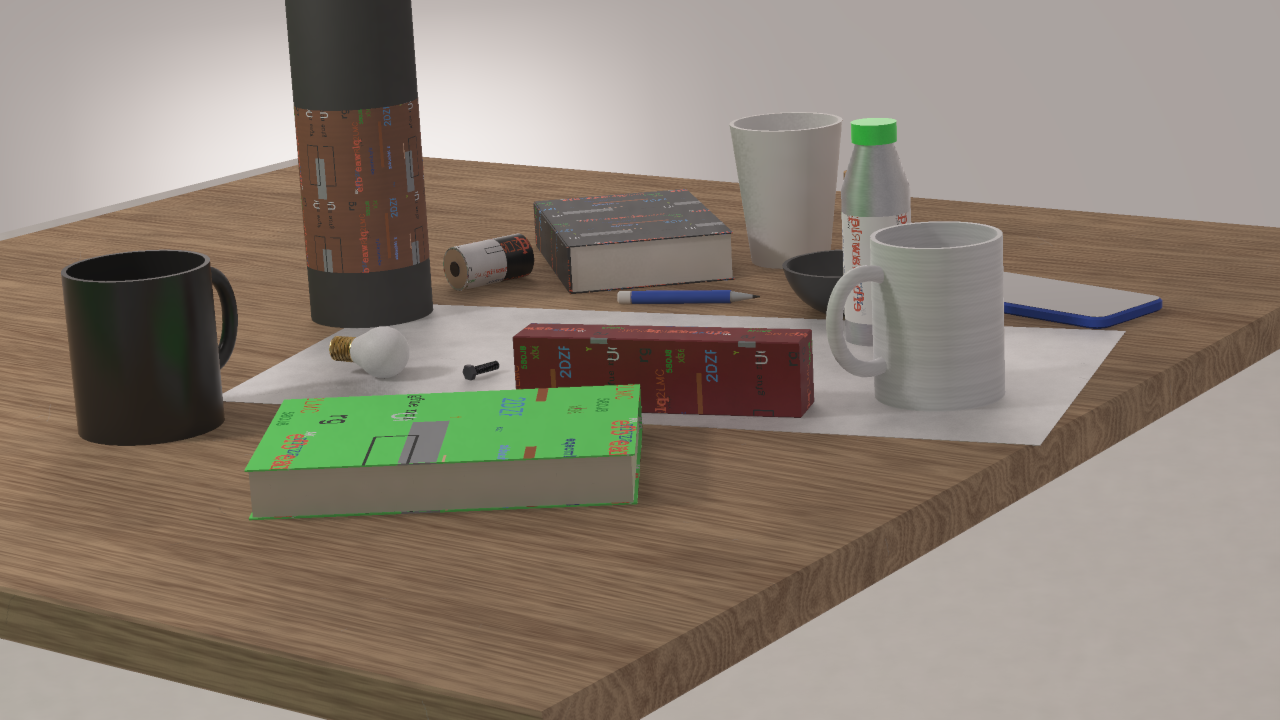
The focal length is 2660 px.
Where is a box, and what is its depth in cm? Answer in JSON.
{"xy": [675, 366], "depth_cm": 160.8}
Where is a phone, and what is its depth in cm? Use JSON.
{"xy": [1073, 302], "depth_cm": 180.9}
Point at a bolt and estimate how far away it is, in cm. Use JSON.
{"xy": [479, 369], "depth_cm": 172.3}
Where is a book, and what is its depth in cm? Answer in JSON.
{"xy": [632, 241], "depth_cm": 194.4}
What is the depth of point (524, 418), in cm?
151.9
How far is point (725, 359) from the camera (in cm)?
159.8
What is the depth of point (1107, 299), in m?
1.812
